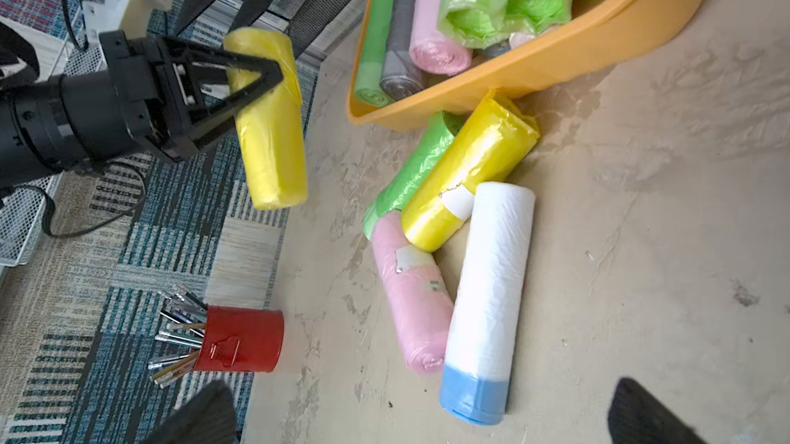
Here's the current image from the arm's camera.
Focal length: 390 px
Which side of the green roll at column 443, row 126 are the jaws on in the picture, left or right? Answer in JSON.
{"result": "left"}
Is the yellow roll at column 271, row 123 beyond a 40 cm straight-line reach from the fingertips of the gripper? Answer in JSON.
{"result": false}
Is a 16 cm forward movement of the gripper going to overshoot the green roll at column 443, row 126 with the fingertips? Answer in JSON.
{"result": false}
